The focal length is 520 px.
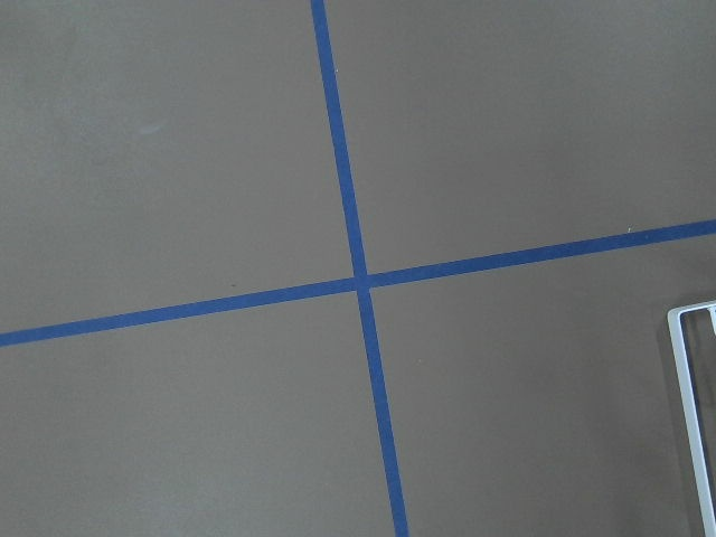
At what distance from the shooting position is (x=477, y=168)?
38.6 centimetres

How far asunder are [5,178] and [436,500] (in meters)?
0.422

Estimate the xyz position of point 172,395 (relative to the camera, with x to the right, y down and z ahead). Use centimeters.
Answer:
(-14.4, 9.7, 40.4)

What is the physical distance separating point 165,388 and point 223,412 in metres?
0.050

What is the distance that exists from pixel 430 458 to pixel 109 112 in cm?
36.4

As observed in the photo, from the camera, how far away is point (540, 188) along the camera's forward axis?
38.3cm

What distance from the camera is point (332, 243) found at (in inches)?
15.52

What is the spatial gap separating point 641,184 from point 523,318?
130 millimetres

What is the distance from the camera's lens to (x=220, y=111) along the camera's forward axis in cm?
40.0

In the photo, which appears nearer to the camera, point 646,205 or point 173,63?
point 646,205

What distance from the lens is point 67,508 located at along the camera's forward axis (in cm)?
41.2

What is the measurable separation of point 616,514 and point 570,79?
32.0 cm

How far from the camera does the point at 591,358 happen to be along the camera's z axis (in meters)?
0.380

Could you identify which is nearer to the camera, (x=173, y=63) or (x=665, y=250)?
(x=665, y=250)

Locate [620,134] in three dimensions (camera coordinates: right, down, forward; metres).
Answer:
(0.191, -0.099, 0.378)

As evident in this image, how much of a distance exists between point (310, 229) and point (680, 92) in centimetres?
28.8

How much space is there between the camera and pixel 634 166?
37.8 cm

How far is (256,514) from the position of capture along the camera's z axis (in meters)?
0.400

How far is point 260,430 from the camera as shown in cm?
40.0

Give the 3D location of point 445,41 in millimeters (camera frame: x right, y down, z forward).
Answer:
(65, -171, 387)
